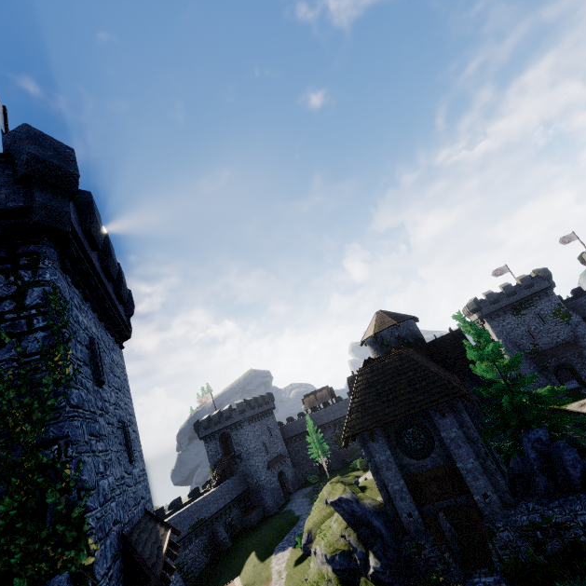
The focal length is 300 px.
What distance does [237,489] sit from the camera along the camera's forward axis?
4591 centimetres

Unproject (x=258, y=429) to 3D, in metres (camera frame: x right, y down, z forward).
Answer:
(-6.02, 24.16, 52.34)

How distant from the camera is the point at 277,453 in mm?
53557

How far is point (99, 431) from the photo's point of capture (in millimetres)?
8436

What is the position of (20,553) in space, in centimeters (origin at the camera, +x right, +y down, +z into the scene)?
(-498, 479, 545)

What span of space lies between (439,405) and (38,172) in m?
18.9

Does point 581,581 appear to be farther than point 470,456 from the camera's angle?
No

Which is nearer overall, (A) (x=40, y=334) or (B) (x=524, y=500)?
(A) (x=40, y=334)

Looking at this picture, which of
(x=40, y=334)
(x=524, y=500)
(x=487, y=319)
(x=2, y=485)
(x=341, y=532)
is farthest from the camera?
(x=487, y=319)

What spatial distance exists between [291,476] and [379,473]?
44148 mm

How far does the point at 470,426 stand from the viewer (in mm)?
15016

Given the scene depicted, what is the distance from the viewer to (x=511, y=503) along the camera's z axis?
13.9 m

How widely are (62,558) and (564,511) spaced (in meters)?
18.1

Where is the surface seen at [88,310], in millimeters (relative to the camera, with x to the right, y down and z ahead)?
(-7412, 654, 10812)

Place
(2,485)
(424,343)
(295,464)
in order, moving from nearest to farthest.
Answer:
1. (2,485)
2. (424,343)
3. (295,464)

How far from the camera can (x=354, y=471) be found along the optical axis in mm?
47277

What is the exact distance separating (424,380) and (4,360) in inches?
679

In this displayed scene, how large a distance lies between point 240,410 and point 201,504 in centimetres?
1396

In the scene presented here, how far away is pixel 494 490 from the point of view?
14.1 metres

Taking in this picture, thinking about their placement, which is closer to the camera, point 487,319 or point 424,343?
point 424,343

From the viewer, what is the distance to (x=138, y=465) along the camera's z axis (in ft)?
41.7

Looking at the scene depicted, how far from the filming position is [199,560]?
36399 mm

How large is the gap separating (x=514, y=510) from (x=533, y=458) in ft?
8.17
